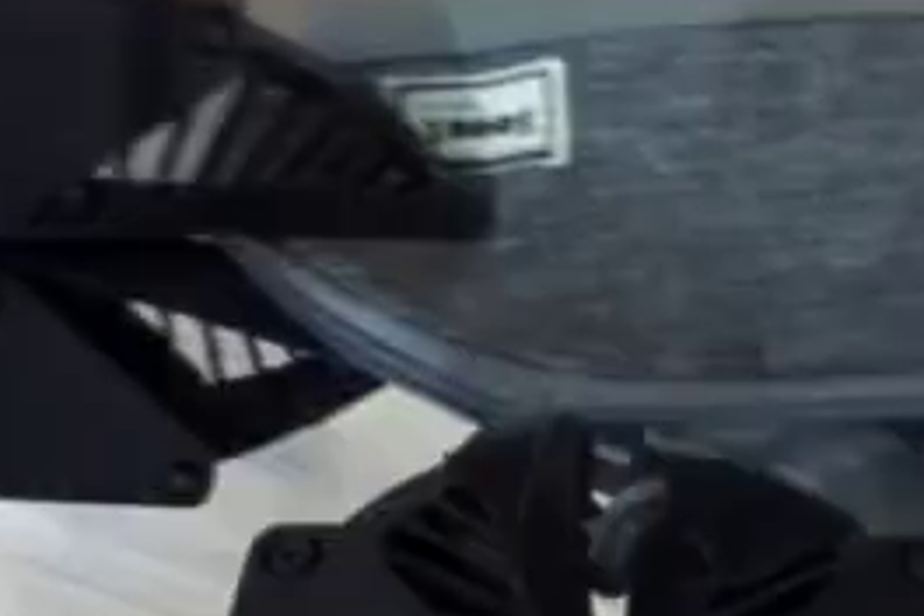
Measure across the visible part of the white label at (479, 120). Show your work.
Actual size ≈ 1.7 cm
Edge pixels: (473, 74), (485, 164)
Size in the image = √((485 − 473)² + (164 − 74)²) = 91 px
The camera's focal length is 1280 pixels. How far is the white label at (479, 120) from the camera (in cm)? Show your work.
Distance from the camera = focal length × actual size ÷ size in the image = 1280 × 1.7 ÷ 91 = 23.9 cm
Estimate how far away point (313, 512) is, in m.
0.359
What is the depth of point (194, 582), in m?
0.376
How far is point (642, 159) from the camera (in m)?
0.237
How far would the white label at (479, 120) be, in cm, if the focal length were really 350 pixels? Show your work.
Distance from the camera = focal length × actual size ÷ size in the image = 350 × 1.7 ÷ 91 = 6.5 cm
